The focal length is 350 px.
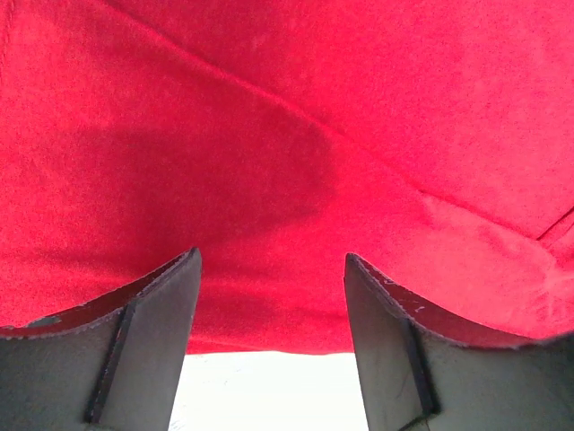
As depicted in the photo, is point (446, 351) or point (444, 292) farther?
point (444, 292)

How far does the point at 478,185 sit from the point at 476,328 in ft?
0.620

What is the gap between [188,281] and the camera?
0.130 m

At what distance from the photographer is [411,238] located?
0.225 m

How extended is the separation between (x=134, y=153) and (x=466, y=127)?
182 mm

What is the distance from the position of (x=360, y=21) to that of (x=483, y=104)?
0.335 ft

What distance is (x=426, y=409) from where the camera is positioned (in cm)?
6.5

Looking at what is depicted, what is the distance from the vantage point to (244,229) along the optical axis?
0.170 meters

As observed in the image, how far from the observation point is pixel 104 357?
0.072 meters

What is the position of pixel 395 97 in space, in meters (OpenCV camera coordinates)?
(0.055, -0.060, 0.174)

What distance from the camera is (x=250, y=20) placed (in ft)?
0.428

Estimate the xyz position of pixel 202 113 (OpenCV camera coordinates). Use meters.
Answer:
(-0.033, -0.041, 0.139)

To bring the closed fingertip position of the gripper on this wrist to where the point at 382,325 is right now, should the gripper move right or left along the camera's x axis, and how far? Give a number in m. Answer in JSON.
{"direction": "right", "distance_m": 0.031}

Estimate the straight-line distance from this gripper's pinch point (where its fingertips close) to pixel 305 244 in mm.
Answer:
45

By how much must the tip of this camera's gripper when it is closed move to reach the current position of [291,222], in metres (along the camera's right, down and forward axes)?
(0.009, -0.015, 0.030)

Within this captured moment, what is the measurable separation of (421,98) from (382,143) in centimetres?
3.0

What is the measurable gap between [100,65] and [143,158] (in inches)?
1.37

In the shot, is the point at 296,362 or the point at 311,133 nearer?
the point at 311,133

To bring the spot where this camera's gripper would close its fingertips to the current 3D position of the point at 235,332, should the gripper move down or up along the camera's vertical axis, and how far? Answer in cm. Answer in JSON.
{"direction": "down", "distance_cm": 4.6}

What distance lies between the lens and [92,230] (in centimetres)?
14.1

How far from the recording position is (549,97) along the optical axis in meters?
0.227

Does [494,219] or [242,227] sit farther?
[494,219]

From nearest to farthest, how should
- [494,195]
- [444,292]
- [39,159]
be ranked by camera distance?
[39,159], [494,195], [444,292]

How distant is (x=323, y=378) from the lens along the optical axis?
257mm

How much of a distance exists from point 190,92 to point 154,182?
0.039 m

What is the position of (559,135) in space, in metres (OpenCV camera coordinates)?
(0.196, -0.059, 0.249)

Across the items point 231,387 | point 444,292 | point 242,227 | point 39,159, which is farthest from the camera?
point 444,292
